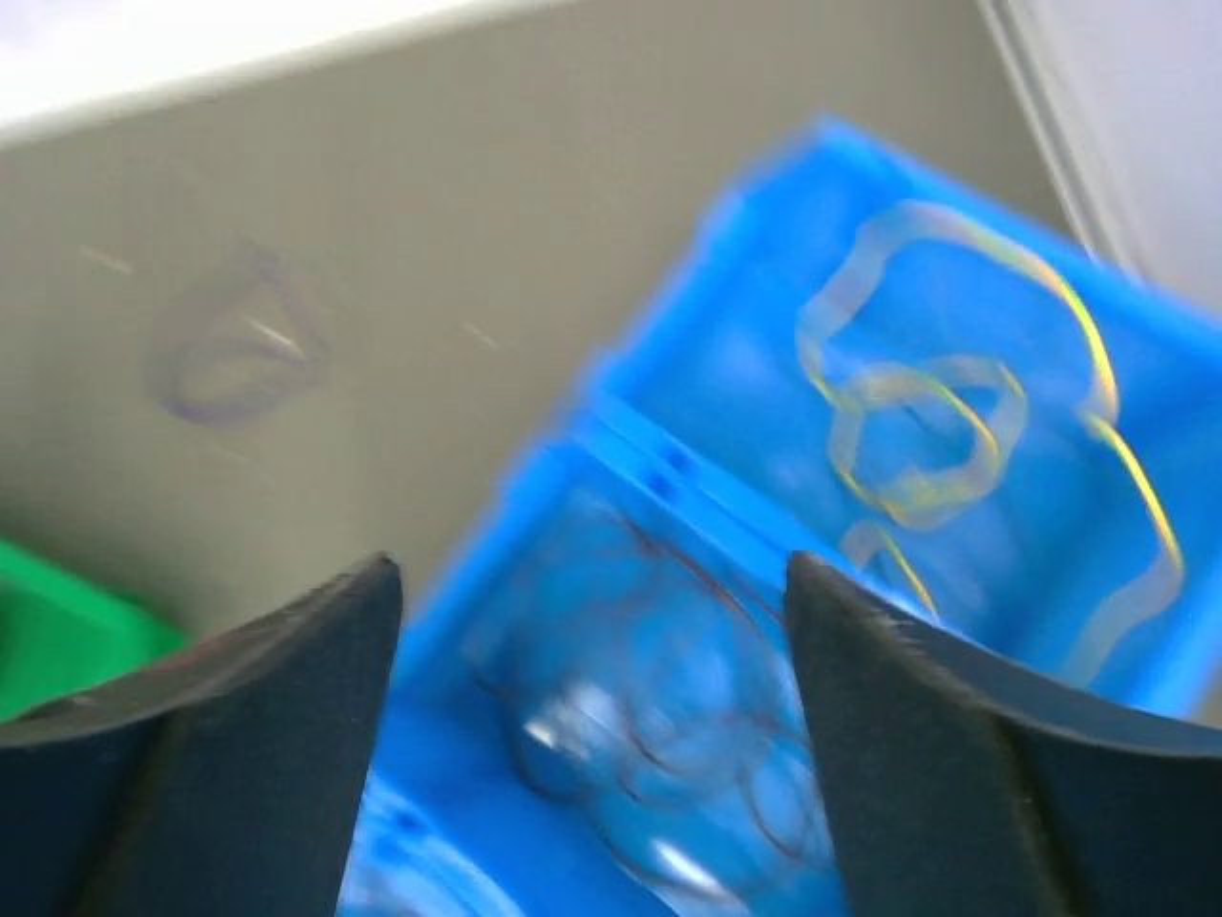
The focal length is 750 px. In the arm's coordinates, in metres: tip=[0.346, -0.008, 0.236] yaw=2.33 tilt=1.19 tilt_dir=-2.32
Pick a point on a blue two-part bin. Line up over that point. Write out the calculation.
Blue two-part bin: pixel (596, 746)
Spot straight below the gripper: (666, 649)
Offset right in the picture ≈ -0.033 m
Offset up in the picture ≈ -0.043 m
Picture right, in the arm's axes = (cos(yaw), sin(yaw)) = (cos(2.33), sin(2.33)) = (-0.688, 0.725)
Picture up, in the arm's axes = (-sin(yaw), cos(yaw)) = (-0.725, -0.688)
Move = offset right × picture right + offset up × picture up = -0.033 × (-0.688, 0.725) + (-0.043) × (-0.725, -0.688) = (0.054, 0.006) m
Goal = tip + move = (0.346, -0.008) + (0.054, 0.006) = (0.400, -0.002) m
Length of the move = √(0.054² + 0.006²) = 0.054 m
Lined up before the move (within 0.02 m)? 0.054 ≥ 0.02, so no
